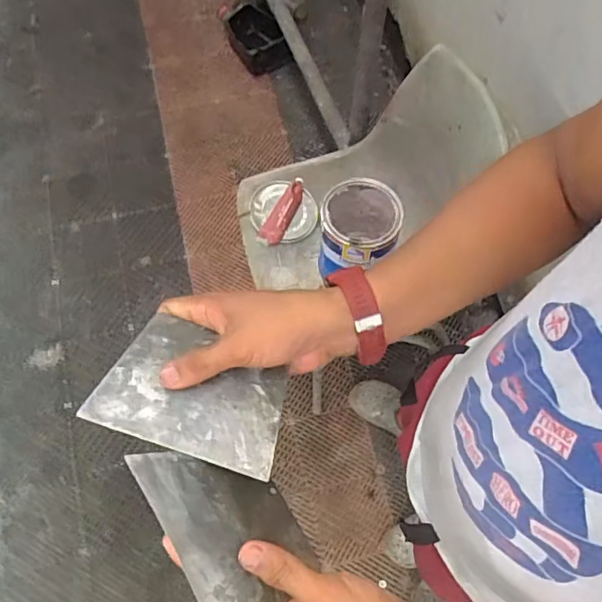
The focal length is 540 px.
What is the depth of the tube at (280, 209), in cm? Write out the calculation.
Opposite edges: (302, 181), (264, 240)
Actual size ≈ 16.0 cm
Size in pixels = √((302 − 264)² + (240 − 181)²) = 70 px
Distance from the camera = focal length × actual size ÷ size in pixels = 540 × 16.0 ÷ 70 = 123.4 cm
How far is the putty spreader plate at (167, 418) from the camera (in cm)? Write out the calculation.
Opposite edges: (78, 408), (271, 474)
Actual size ≈ 15.6 cm
Size in pixels = √((271 − 78)² + (474 − 408)²) = 204 px
Distance from the camera = focal length × actual size ÷ size in pixels = 540 × 15.6 ÷ 204 = 41.3 cm
